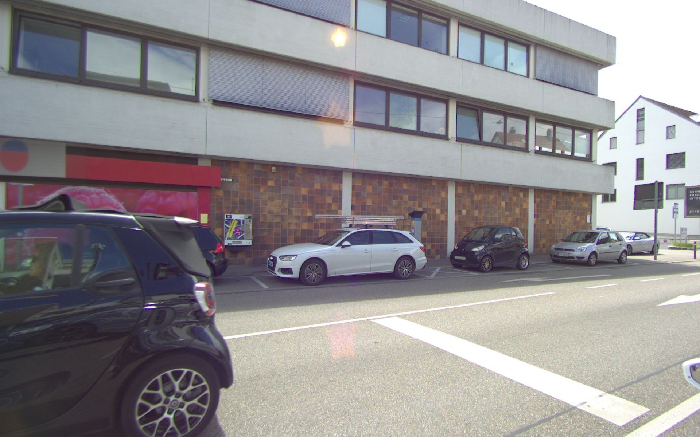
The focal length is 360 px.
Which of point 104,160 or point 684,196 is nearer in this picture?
point 104,160

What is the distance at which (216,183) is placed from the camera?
1190 centimetres

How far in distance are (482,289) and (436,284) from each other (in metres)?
1.10

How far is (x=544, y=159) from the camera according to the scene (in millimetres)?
18365

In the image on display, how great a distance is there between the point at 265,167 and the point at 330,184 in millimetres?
2558

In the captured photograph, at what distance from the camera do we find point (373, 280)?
978 cm

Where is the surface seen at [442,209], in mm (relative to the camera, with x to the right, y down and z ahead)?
(4082, -501, 16287)

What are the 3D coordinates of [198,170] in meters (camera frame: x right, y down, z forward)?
(-5.00, -1.58, 11.65)

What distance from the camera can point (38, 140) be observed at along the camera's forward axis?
10.2 m

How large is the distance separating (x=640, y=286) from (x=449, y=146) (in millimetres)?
8727

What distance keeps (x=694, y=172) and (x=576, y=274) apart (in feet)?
128

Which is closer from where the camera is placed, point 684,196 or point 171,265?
point 171,265

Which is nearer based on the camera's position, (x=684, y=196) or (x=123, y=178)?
(x=123, y=178)

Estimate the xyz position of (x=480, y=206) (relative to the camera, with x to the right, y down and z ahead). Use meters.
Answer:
(6.16, -0.69, 17.30)

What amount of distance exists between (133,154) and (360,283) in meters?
8.10

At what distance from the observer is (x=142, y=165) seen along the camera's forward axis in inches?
433

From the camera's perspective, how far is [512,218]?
1826 cm

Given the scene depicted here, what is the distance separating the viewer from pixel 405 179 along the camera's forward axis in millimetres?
15409

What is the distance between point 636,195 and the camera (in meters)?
19.4

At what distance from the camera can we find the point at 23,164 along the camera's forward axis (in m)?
8.40

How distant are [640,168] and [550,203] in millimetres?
32121

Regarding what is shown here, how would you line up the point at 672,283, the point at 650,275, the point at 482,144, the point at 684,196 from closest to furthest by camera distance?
1. the point at 672,283
2. the point at 650,275
3. the point at 482,144
4. the point at 684,196

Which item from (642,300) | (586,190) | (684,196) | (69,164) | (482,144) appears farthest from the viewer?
(684,196)
